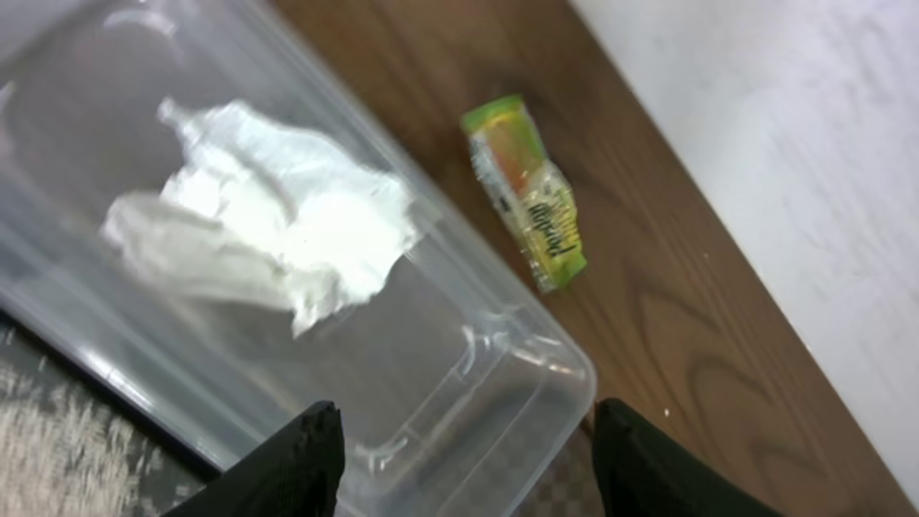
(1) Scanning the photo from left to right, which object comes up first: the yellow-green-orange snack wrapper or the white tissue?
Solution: the white tissue
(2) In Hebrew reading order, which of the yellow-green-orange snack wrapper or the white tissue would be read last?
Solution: the white tissue
